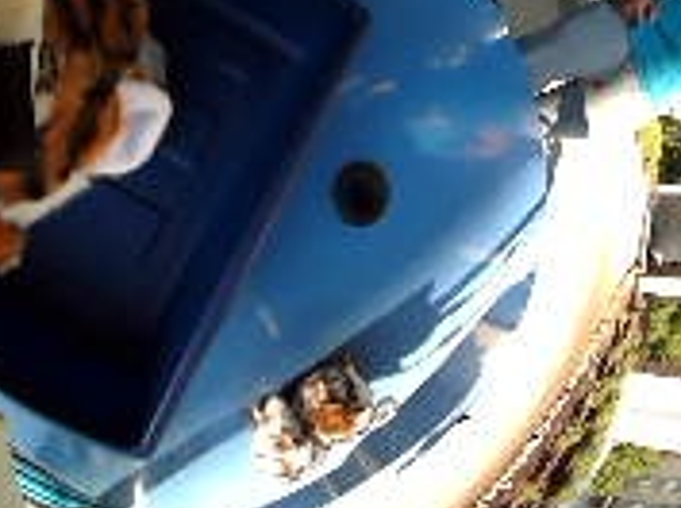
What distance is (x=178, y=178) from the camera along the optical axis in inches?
8.71

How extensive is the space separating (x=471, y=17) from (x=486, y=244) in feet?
1.328

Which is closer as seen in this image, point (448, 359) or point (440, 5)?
point (440, 5)

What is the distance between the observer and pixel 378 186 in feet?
1.082

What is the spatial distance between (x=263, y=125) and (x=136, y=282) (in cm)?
18.6

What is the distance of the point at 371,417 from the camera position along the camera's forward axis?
0.297 m

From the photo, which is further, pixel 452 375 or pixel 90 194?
pixel 452 375

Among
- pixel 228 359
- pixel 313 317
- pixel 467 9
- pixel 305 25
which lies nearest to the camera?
pixel 305 25

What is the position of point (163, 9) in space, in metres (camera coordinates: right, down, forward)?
(-0.162, -0.210, 0.166)

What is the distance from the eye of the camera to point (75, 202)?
17.9 centimetres

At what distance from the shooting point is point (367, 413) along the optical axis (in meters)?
0.294

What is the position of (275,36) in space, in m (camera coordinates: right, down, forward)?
(-0.062, -0.209, 0.224)

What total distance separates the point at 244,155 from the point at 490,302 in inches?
19.40

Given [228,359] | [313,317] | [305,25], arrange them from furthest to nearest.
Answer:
[313,317]
[228,359]
[305,25]

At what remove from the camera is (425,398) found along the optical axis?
47.9 centimetres

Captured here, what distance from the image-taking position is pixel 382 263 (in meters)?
0.361

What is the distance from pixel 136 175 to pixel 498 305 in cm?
60.7

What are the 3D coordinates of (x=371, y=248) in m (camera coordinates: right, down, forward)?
(0.036, -0.006, 0.347)

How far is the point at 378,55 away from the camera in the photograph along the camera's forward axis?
0.300m

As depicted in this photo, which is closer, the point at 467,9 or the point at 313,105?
the point at 313,105

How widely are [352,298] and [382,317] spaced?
0.059 meters

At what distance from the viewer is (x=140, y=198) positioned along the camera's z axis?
0.209 m

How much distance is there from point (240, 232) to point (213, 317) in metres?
0.056
